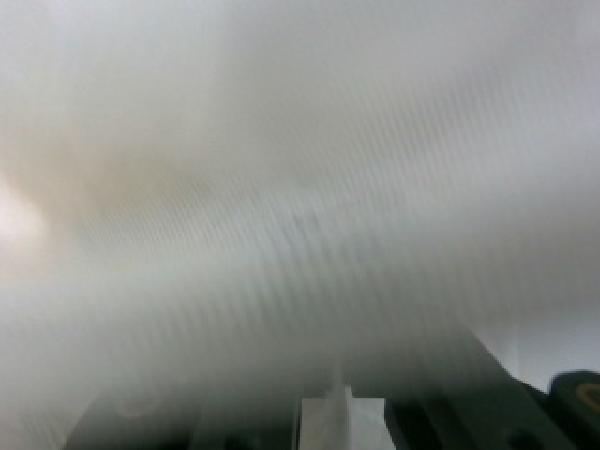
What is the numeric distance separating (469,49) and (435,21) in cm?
1.8

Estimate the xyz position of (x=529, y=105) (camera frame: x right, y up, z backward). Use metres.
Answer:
(0.098, 0.051, -0.174)

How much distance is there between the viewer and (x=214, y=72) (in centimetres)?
17.3

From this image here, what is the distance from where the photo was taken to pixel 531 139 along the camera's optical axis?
0.173 meters

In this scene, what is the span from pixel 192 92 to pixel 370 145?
79mm

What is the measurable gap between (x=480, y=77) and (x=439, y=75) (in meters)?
0.018

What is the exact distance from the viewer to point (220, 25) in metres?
0.172

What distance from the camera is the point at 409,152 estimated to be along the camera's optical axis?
16.8 centimetres

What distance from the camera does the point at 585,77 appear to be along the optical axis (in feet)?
0.575

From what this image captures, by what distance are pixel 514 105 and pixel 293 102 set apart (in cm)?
9.4

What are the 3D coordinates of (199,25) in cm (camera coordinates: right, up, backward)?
(-4.3, 8.5, -17.2)

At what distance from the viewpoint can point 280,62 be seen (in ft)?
0.565

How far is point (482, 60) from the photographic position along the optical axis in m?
0.172

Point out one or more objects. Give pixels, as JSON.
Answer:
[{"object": "cover fabric", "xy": [287, 188]}]

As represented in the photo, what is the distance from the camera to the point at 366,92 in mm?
170
